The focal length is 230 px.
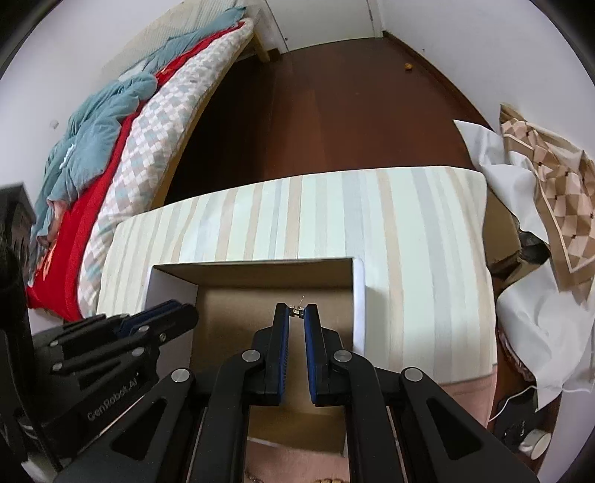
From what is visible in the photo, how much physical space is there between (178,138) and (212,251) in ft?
1.42

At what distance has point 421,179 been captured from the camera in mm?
209

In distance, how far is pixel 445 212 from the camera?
19.0cm

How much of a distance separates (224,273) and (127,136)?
617 millimetres

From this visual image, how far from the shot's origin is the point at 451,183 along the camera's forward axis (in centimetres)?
19.8

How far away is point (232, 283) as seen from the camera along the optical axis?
209mm

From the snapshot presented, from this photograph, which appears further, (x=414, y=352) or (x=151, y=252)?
(x=151, y=252)

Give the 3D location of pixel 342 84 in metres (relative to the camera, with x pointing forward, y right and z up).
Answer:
(1.025, 0.264, 0.959)

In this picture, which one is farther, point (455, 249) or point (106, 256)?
point (106, 256)

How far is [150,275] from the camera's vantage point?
0.580 feet

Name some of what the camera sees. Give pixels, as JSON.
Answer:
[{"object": "tiny metal earring", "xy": [297, 312]}]

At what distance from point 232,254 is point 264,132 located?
0.99 m

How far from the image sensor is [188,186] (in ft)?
3.42

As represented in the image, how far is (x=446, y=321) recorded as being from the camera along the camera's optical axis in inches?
6.21

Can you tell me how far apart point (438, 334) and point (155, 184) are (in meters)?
0.57

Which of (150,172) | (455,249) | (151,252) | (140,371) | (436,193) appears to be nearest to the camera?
(140,371)

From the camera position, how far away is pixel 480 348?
0.14 metres

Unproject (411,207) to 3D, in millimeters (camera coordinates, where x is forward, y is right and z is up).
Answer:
(203, 114, 45)
